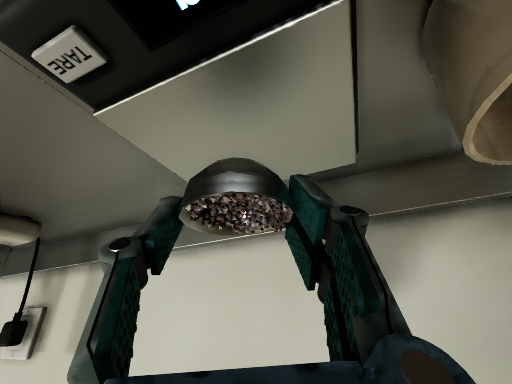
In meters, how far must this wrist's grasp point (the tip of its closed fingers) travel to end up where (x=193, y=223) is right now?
0.031

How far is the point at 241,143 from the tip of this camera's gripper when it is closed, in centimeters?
7.5

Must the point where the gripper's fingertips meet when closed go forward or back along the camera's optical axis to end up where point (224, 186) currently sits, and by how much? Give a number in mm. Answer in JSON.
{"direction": "back", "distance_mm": 24}

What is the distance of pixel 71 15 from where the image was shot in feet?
0.342

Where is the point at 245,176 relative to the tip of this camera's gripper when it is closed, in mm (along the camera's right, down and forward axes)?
(6, -24, -20)

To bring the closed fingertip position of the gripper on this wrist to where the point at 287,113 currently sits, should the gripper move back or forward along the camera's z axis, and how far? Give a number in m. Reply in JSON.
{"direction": "forward", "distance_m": 0.026}

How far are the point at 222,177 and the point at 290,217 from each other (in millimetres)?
49

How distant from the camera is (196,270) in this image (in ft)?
1.156

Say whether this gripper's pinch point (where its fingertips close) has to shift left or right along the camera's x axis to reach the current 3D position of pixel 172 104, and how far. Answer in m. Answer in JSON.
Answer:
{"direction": "left", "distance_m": 0.042}

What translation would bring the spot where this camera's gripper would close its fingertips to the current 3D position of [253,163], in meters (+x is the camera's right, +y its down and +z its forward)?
(0.009, -0.031, -0.009)

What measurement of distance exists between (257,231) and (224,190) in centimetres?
6.2

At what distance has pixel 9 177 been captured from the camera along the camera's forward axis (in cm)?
27.2

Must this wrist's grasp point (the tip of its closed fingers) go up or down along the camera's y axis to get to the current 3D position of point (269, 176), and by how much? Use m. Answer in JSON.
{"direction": "up", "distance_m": 0.024}

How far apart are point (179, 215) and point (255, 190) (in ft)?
0.151

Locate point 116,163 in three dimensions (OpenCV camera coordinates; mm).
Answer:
(-156, -32, 257)

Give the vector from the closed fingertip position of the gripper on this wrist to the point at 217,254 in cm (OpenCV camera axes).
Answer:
(-4.8, 7.9, 22.1)

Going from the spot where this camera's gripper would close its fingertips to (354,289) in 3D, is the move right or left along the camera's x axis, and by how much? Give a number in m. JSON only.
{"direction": "right", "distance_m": 0.036}

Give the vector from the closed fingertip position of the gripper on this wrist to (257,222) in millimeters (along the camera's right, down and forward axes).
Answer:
(12, 4, 28)

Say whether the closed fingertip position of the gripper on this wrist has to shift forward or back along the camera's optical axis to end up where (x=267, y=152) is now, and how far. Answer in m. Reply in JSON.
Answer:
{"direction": "forward", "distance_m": 0.063}

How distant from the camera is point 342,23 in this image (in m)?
0.107
